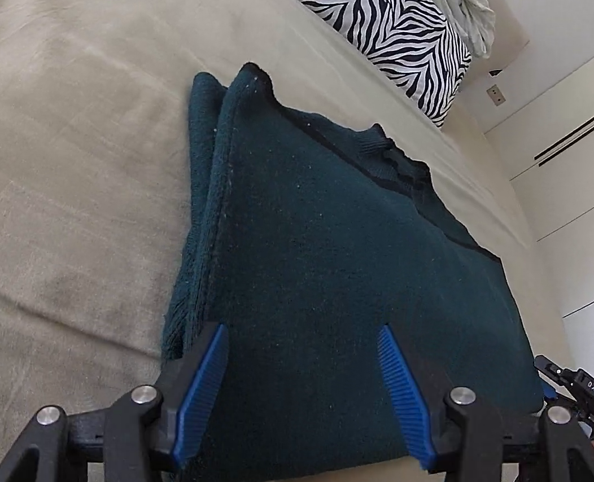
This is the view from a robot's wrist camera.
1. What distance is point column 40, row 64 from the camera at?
Somewhere near 12.9 cm.
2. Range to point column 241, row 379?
Roughly 13.9 cm.
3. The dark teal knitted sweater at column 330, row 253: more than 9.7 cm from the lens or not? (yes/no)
yes
